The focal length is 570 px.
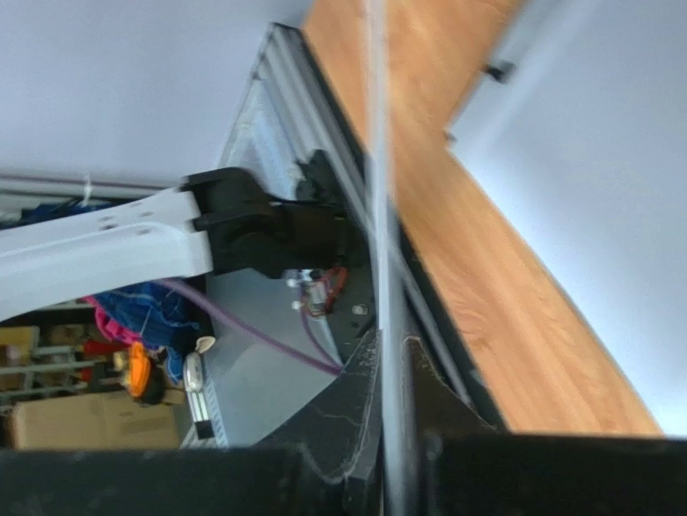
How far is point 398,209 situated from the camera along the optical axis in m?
0.507

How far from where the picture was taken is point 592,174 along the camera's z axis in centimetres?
34.0

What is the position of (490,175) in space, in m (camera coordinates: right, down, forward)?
(0.109, -0.061, 0.413)

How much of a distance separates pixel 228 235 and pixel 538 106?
262mm

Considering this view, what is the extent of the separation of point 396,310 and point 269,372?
0.273 m

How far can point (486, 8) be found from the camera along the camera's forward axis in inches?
16.53

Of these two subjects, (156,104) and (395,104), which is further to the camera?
(156,104)

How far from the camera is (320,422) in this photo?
0.272 ft

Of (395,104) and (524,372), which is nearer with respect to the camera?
(524,372)

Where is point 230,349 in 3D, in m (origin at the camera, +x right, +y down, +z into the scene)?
(-0.160, 0.131, 0.824)

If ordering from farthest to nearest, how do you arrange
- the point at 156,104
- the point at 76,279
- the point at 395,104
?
the point at 156,104 > the point at 395,104 > the point at 76,279

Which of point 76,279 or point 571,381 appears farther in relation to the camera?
point 76,279

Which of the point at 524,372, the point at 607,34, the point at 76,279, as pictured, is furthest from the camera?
the point at 76,279

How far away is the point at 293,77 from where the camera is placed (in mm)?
673

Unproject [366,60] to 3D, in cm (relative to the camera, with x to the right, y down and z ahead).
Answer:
(2.3, -19.1, 55.5)

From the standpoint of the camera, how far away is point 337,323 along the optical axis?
57.4 cm

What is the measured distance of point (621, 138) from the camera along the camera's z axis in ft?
1.065

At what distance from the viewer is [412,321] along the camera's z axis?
48.6 centimetres

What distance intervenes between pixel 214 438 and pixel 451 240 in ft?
1.897

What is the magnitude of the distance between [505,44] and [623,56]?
0.323 feet

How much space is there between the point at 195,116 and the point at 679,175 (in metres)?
0.650

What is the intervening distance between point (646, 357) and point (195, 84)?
0.642 meters

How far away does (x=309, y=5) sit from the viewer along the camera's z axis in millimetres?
710
